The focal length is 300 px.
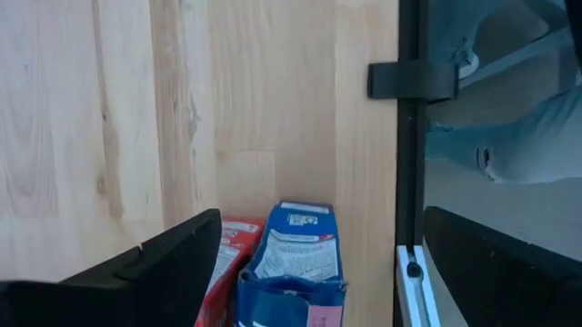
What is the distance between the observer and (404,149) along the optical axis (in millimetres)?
214

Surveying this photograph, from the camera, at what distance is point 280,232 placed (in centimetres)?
16.2

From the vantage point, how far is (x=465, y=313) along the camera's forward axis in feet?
0.278

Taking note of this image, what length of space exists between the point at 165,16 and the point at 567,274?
25.9cm

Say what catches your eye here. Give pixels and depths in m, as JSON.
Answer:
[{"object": "red box", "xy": [231, 254], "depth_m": 0.168}, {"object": "black frame rail", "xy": [410, 136], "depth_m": 0.213}, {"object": "blue box", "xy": [293, 259], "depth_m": 0.135}]

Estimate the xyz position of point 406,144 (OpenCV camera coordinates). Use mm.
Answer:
(83, -16, 214)

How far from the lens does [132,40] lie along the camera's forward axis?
0.225m

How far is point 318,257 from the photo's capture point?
136 millimetres

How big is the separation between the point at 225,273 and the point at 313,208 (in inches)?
2.97

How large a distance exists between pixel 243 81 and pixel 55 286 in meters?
0.195

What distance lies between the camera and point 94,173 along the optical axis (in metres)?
0.242

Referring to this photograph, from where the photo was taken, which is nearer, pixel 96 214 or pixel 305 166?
pixel 305 166

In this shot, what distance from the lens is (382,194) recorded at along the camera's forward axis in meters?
0.219

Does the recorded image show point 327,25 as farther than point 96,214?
No

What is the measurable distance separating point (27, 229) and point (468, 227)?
1.099 feet

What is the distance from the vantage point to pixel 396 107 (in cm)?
21.0

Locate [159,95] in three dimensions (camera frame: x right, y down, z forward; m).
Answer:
(-0.104, -0.055, 0.228)
